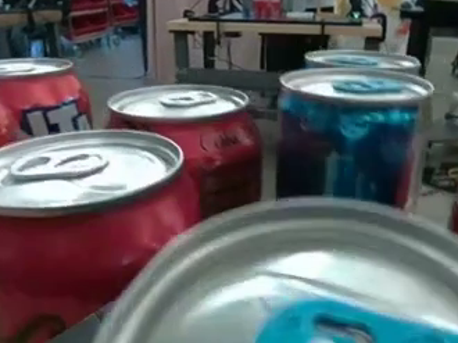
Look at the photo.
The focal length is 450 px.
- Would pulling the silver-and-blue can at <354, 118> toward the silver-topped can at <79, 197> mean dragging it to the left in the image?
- Yes.
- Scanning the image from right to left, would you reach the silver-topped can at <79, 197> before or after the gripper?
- After.
